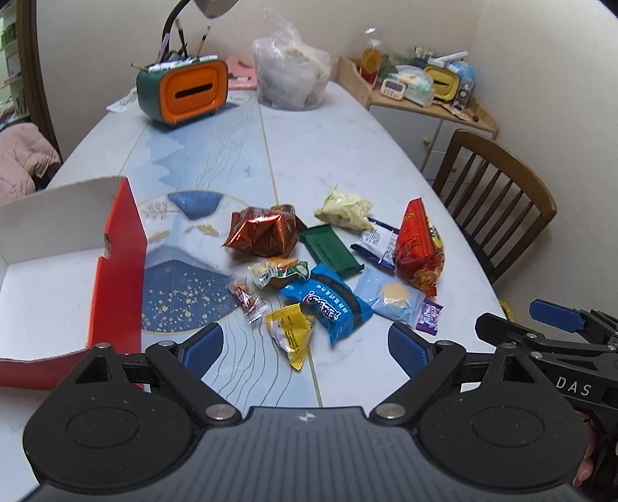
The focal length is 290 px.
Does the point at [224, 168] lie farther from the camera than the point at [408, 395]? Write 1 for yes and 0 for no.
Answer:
1
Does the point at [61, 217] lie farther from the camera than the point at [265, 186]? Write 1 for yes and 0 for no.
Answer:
0
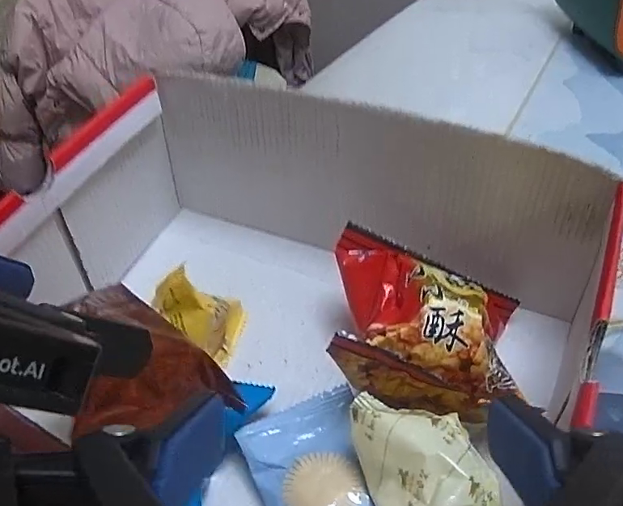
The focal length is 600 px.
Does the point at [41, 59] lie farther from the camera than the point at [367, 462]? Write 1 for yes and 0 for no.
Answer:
1
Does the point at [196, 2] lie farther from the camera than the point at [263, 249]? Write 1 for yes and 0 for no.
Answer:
1
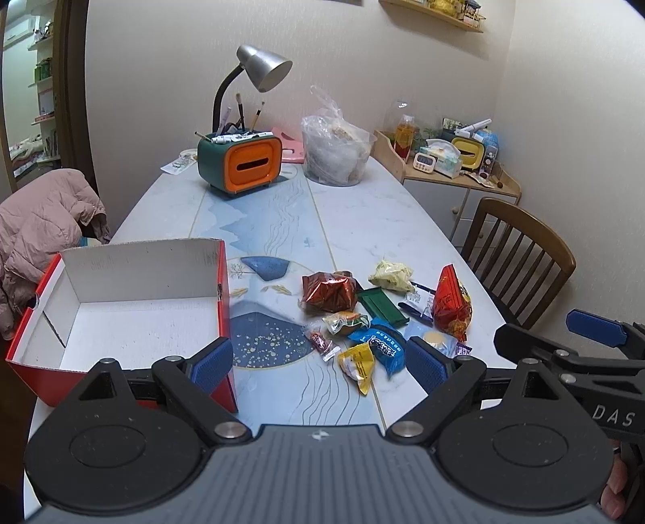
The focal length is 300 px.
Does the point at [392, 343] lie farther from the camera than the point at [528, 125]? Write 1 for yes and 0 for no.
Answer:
0
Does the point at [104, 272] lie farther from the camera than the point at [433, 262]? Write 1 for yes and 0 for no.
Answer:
0
